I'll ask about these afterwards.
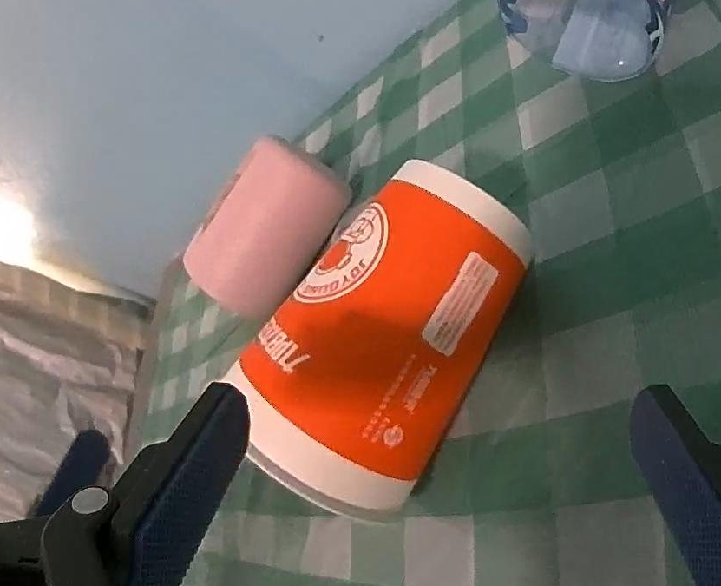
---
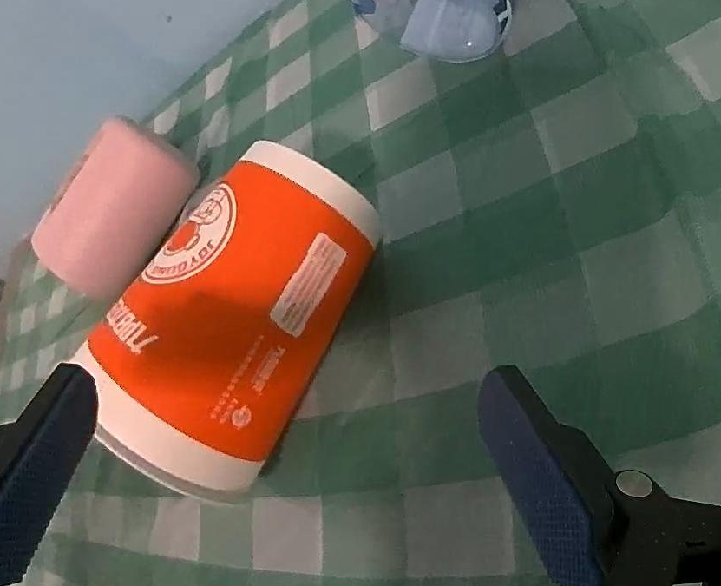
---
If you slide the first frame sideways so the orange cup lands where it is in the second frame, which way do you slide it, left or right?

left

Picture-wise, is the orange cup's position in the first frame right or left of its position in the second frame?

right

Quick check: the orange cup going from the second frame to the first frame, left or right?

right

